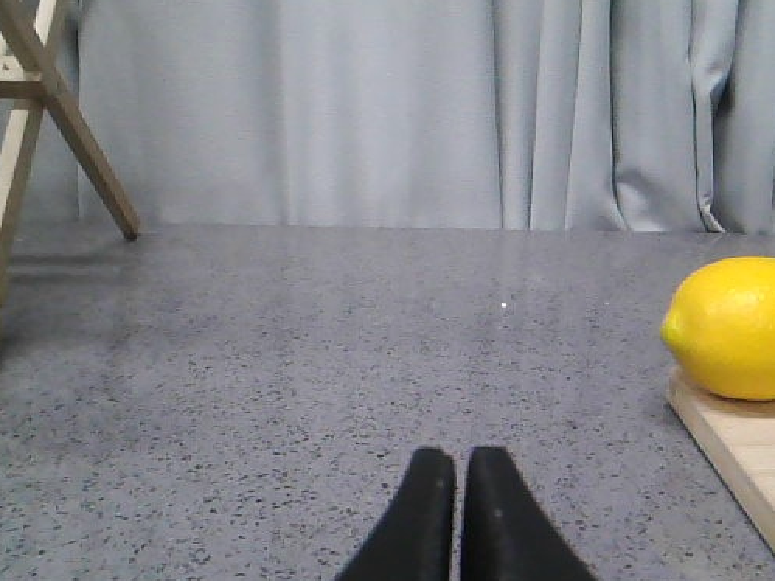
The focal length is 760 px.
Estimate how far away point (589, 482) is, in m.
0.319
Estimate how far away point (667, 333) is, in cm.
34.3
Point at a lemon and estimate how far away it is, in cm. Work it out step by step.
Pixel: (757, 327)
Edges: (760, 257), (760, 400)
Size in pixels = 400 - 257 = 143 px
True size ≈ 6.3 cm
Depth = focal length * true size / size in pixels = 760 * 6.3 / 143 = 33.5 cm
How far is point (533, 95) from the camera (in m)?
0.672
